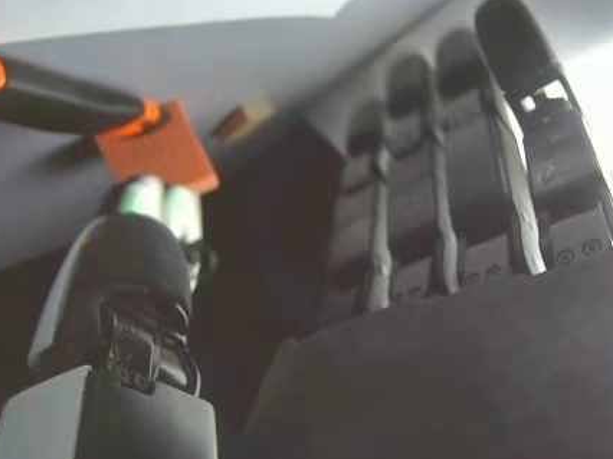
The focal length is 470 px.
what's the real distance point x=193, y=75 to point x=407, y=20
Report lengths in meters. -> 0.208 m
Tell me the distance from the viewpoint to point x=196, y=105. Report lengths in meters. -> 0.379 m
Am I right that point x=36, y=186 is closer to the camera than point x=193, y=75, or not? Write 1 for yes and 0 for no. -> 0
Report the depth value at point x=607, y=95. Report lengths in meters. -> 0.340 m
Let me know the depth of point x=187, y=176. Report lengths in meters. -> 0.349 m
